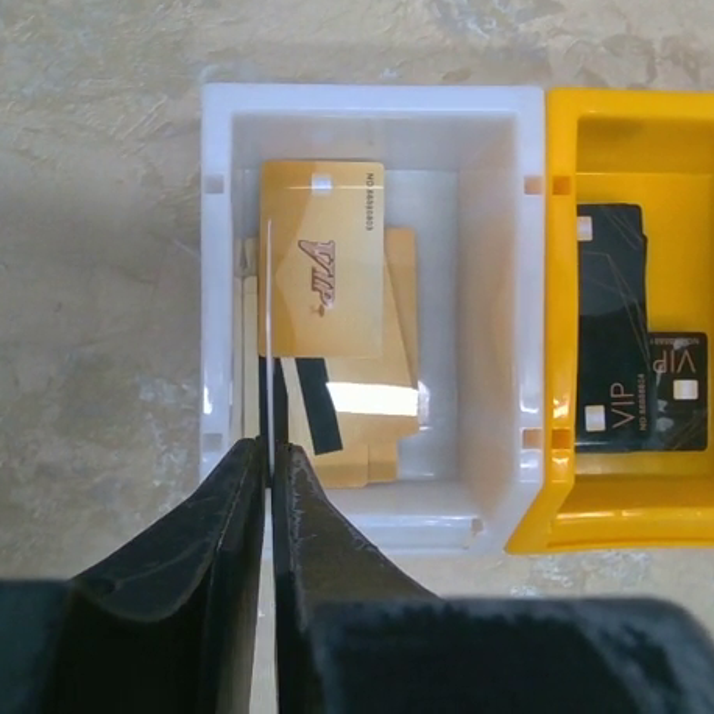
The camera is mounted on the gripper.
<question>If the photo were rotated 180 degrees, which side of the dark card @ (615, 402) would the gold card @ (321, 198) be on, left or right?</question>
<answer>right</answer>
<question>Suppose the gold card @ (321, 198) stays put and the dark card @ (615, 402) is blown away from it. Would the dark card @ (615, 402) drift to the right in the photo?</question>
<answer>yes</answer>
